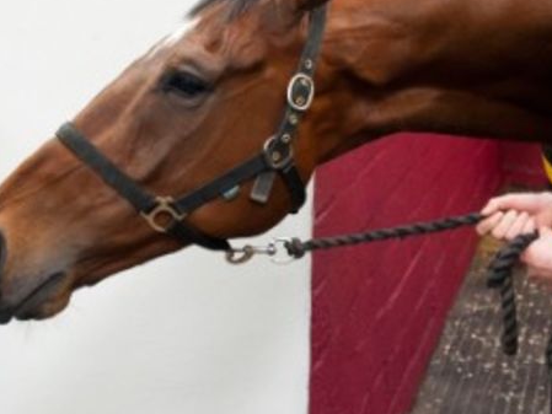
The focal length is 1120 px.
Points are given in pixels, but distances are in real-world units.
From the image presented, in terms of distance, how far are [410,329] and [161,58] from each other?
1858 mm

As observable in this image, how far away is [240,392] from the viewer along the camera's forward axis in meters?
2.26

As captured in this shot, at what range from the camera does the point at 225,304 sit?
7.30 feet

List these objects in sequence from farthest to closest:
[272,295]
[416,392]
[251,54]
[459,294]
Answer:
1. [459,294]
2. [416,392]
3. [272,295]
4. [251,54]

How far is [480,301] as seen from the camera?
14.8 feet

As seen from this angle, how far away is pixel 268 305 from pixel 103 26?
633 millimetres

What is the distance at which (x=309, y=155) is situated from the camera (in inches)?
72.9

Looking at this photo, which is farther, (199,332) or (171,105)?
(199,332)

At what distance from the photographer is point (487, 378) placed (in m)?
3.78

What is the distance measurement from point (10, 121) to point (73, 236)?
56cm

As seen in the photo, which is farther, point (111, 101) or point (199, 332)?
point (199, 332)

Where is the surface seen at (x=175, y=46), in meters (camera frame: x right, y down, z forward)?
(-0.16, -0.25, 1.77)

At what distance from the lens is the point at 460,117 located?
203cm

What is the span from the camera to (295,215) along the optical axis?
215 centimetres

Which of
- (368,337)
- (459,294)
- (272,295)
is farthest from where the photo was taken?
(459,294)

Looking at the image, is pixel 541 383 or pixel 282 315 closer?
pixel 282 315

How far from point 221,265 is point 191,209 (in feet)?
1.44

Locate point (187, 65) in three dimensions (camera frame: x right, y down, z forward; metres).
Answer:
(-0.14, -0.22, 1.75)

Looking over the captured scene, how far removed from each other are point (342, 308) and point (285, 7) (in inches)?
33.9

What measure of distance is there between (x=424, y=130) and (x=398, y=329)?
4.31ft

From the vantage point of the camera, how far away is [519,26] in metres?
1.98

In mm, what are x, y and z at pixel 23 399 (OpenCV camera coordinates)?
(-528, 404, 2338)

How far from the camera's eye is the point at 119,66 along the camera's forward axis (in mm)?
2176
